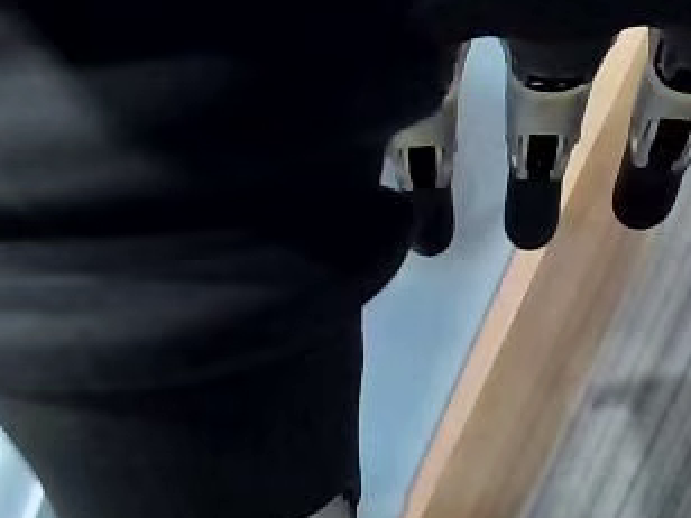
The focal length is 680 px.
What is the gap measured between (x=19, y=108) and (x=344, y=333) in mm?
29

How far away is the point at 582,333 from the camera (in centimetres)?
59.6

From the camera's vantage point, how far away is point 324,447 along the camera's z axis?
0.063 metres

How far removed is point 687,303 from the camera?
0.551 meters

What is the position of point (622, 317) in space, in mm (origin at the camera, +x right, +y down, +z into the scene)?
(246, 49, 579)

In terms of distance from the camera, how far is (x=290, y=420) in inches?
2.34

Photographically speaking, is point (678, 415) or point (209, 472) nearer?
point (209, 472)

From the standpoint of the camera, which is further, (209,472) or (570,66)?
(570,66)

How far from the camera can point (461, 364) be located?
0.474 metres

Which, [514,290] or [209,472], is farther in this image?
[514,290]

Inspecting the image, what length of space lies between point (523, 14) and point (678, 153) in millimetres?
98

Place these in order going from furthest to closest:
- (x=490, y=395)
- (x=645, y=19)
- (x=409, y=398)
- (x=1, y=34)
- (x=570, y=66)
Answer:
(x=490, y=395) > (x=409, y=398) > (x=570, y=66) > (x=645, y=19) > (x=1, y=34)

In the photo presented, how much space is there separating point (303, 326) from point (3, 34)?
27 millimetres

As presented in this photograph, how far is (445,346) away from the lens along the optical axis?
17.84 inches

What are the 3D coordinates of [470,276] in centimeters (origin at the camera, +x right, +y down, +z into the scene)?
(8.3, 1.1, 44.9)

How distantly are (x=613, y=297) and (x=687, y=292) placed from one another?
0.205ft

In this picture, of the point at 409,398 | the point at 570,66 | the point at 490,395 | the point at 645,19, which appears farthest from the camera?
the point at 490,395

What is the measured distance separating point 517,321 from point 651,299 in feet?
0.480

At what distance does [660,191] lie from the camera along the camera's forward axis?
158mm

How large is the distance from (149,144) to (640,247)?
60.2 cm

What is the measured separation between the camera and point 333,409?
0.063 m

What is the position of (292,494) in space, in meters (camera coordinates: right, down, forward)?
(-0.005, 0.022, 0.061)

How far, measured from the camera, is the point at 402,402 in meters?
0.436
